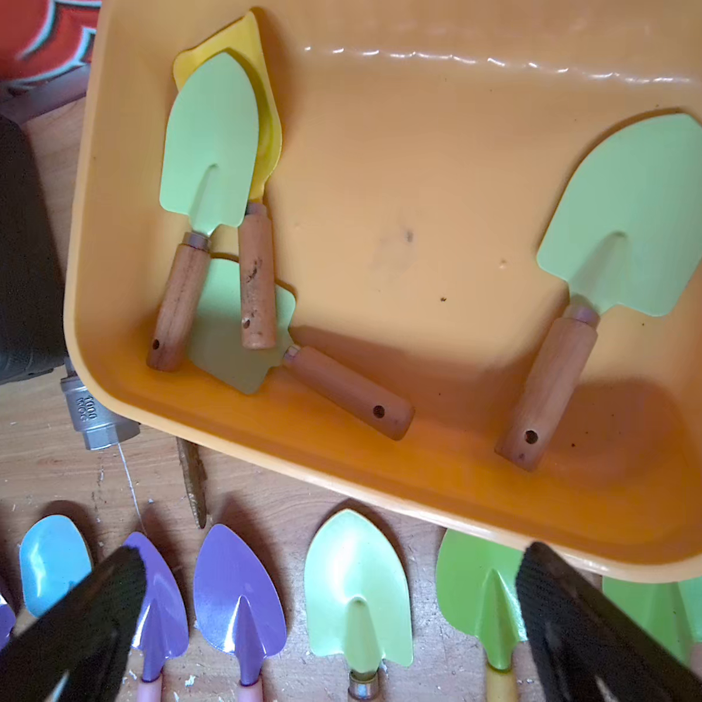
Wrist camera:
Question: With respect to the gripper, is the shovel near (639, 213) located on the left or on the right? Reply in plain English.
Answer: The lateral correction needed for the shovel near (639, 213) is to the right.

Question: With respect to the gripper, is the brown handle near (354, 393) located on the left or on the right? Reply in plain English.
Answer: The lateral correction needed for the brown handle near (354, 393) is to the right.

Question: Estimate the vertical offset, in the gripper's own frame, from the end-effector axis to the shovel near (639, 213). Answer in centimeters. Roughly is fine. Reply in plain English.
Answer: In the gripper's frame, the vertical correction needed to align with the shovel near (639, 213) is 5 cm up.

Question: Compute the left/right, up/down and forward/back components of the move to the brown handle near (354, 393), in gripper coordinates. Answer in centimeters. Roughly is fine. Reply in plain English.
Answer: Using the gripper's own axes, the move from the fingertips to the brown handle near (354, 393) is 1 cm right, 4 cm down and 13 cm forward.

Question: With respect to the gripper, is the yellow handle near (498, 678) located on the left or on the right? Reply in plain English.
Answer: The lateral correction needed for the yellow handle near (498, 678) is to the right.

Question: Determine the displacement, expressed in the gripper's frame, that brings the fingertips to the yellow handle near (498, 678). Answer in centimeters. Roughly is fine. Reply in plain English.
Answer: Using the gripper's own axes, the move from the fingertips to the yellow handle near (498, 678) is 10 cm right, 19 cm down and 7 cm forward.

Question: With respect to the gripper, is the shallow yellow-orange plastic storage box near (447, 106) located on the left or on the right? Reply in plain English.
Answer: The lateral correction needed for the shallow yellow-orange plastic storage box near (447, 106) is to the right.

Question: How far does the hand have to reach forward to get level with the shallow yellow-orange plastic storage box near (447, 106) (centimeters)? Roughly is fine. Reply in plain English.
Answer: Ignoring sideways offset, the shallow yellow-orange plastic storage box near (447, 106) is ahead of the fingertips along the gripper's axis by 21 cm.

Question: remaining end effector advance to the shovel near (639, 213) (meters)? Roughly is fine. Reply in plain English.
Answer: For the fingertips to be even with the shovel near (639, 213), the arm must advance 0.16 m.

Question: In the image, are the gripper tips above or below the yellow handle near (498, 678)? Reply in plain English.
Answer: In the image, the gripper tips are above the yellow handle near (498, 678).

